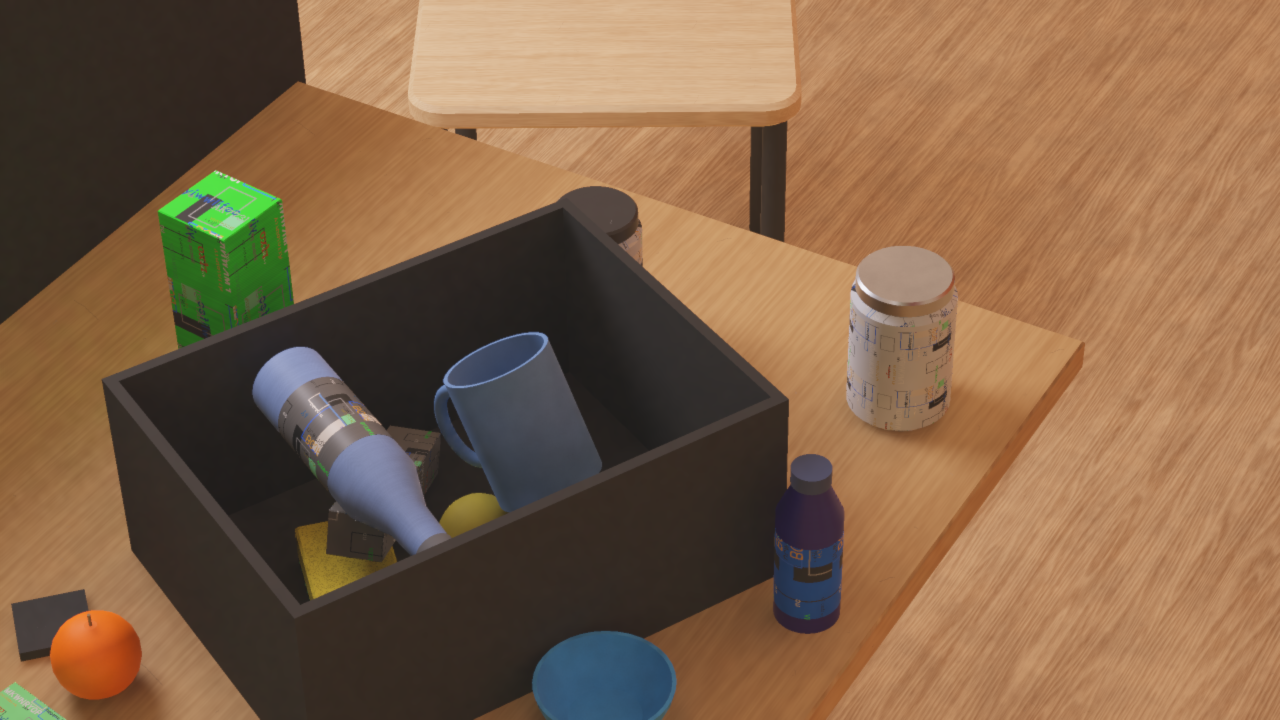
**The bottle seen at column 808, row 549 and the spot at pixel column 5, row 364: which one is nearer to the camera?**
bottle seen at column 808, row 549

**The spot at pixel column 1023, row 303 and the tile seen at column 44, row 621: which one is nearer to the camera?**
tile seen at column 44, row 621

**The spot at pixel column 842, row 617 and the spot at pixel column 1174, row 261: which one is nearer to the camera?**
spot at pixel column 842, row 617

**What is the distance between the camera and the jar seen at column 901, row 338? Report lengths in m.**
2.16

**Can you tell how far the spot at pixel column 570, row 645 is from the camera? Report lengths in m.**
1.99

**For this image, determine the depth of the spot at pixel column 208, row 269. Report lengths in m.**
2.11

